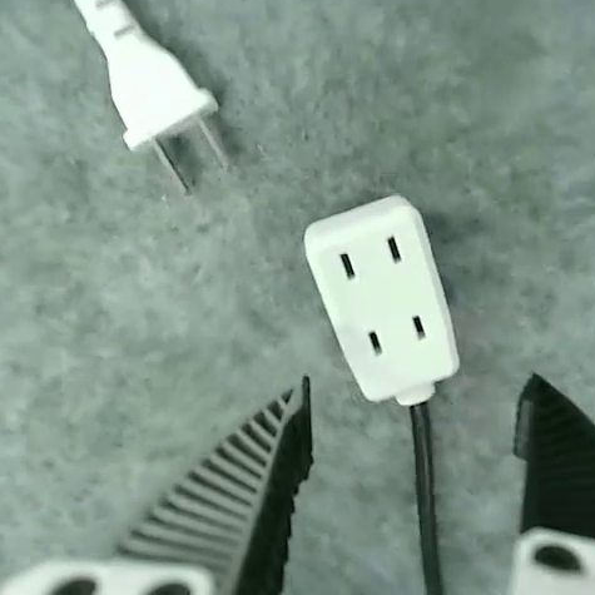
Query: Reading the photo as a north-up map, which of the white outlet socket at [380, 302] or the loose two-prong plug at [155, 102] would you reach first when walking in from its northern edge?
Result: The loose two-prong plug
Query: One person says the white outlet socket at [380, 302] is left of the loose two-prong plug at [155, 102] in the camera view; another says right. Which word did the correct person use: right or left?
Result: Right
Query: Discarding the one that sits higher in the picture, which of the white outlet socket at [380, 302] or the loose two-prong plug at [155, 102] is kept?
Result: The white outlet socket
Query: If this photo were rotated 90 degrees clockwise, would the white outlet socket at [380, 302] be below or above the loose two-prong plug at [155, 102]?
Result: Below
